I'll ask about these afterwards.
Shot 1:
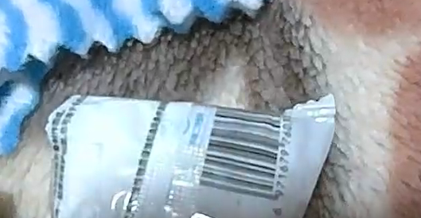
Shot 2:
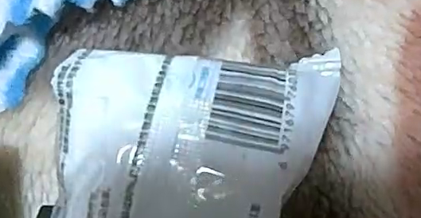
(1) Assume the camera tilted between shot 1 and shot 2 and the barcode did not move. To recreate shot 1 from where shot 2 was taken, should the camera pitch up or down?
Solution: Up
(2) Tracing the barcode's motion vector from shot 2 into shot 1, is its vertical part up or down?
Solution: Down
